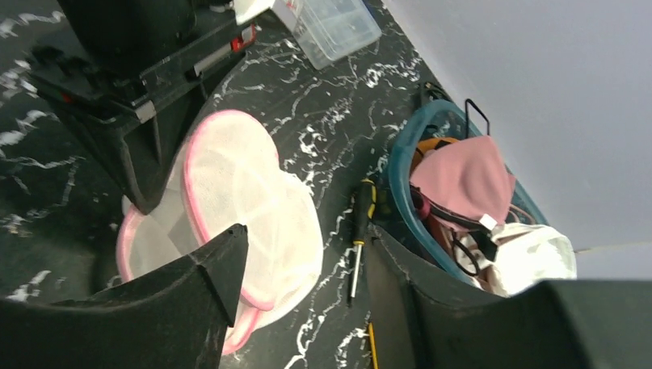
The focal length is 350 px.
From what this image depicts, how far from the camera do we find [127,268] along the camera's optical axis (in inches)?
8.93

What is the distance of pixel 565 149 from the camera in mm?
675

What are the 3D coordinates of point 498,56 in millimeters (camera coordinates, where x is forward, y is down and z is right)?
(642, -233, 315)

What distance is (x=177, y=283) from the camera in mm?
82

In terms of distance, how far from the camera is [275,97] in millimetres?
429

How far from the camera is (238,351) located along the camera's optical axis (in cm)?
31.0

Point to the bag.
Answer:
(246, 188)

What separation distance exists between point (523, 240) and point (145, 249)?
448 millimetres

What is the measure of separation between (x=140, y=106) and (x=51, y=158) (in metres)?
0.18

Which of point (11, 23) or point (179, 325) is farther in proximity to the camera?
point (11, 23)

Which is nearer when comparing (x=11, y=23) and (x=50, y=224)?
(x=50, y=224)

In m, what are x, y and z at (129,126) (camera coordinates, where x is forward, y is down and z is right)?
(0.163, -0.027, -0.092)

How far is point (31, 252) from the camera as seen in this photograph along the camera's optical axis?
9.68 inches

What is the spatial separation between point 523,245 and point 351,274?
0.24 meters

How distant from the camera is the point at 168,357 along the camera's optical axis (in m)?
0.07

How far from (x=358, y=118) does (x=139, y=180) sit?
36.0cm

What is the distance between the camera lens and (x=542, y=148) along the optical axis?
69.7 centimetres

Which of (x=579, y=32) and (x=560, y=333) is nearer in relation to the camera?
(x=560, y=333)
